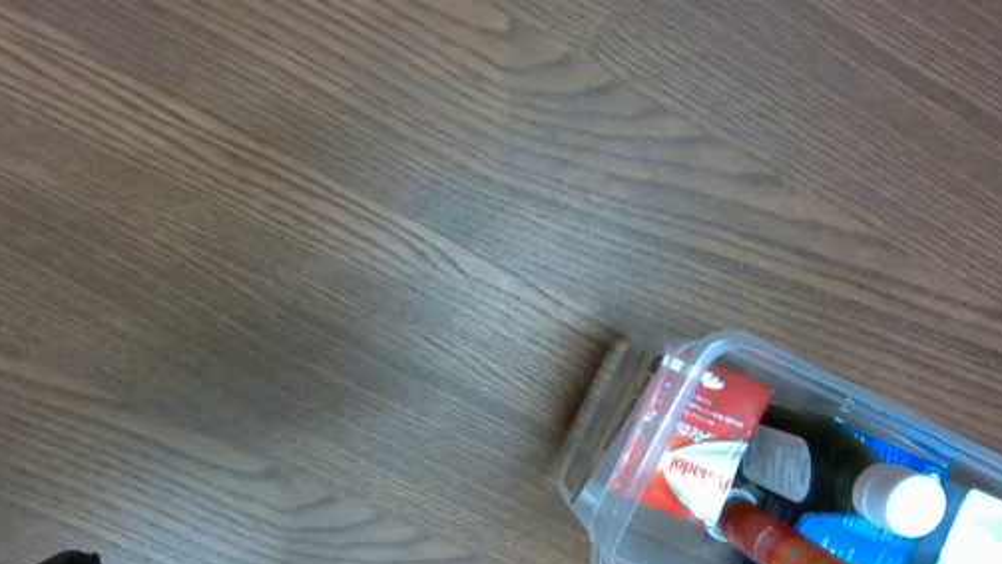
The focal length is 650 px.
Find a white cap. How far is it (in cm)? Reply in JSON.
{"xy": [897, 495], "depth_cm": 28.8}
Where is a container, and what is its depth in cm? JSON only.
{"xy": [636, 417], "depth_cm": 31.9}
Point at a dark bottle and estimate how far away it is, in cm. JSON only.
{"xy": [809, 461], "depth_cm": 33.4}
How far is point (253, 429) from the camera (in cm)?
37.1
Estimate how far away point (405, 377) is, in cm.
37.5
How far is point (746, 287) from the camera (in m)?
0.389
